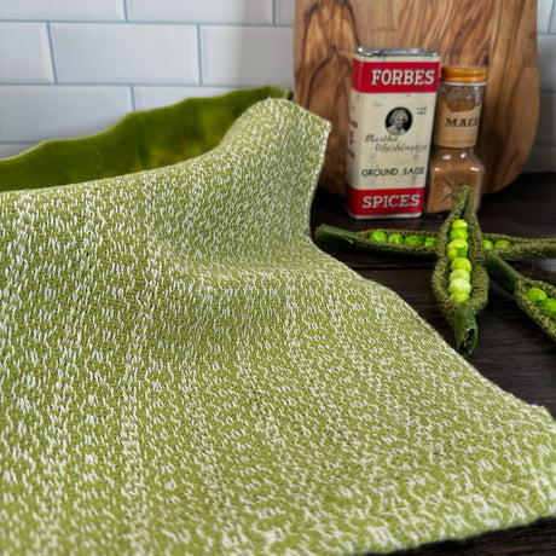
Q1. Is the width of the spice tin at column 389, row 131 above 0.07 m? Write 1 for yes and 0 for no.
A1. 0

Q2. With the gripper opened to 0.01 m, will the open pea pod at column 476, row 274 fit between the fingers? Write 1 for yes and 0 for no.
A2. 0

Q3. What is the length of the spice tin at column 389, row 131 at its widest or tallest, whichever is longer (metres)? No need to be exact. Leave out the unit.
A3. 0.09

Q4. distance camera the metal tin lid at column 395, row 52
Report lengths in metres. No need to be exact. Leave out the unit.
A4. 0.43

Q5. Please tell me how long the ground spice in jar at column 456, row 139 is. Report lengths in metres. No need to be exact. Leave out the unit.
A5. 0.08

